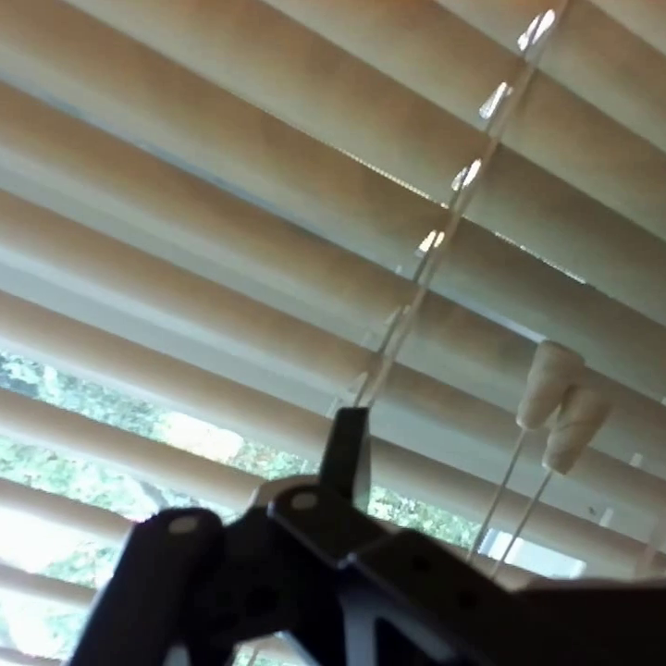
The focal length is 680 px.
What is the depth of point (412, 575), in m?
0.09
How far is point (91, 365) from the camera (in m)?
0.16
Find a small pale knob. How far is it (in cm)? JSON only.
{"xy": [557, 366], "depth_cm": 19.0}
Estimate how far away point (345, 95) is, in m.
0.16
